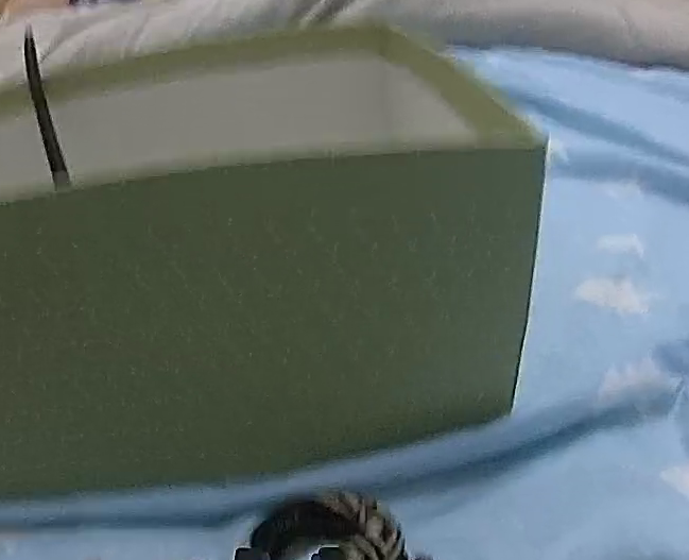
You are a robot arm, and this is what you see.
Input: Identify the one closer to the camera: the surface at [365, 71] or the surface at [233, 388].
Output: That's the surface at [233, 388].
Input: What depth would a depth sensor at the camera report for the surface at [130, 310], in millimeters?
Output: The camera is 168 mm from the surface at [130, 310].
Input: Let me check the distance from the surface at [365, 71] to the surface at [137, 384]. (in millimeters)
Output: roughly 204 mm
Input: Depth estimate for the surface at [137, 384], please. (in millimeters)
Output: Maybe 179 mm.
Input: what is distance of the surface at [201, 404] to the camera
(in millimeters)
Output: Roughly 186 mm from the viewpoint.
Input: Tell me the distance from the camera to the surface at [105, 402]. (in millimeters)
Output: Roughly 181 mm.
